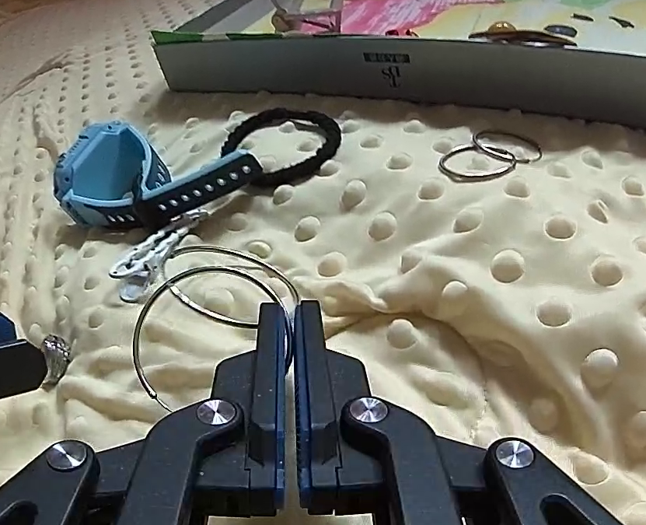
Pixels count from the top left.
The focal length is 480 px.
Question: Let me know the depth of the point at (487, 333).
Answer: about 12.7 centimeters

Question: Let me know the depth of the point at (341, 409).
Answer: about 8.8 centimeters

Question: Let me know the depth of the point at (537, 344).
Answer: about 11.8 centimeters

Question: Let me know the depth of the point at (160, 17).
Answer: about 42.1 centimeters

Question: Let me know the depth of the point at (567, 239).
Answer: about 13.1 centimeters

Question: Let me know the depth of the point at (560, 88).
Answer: about 18.0 centimeters

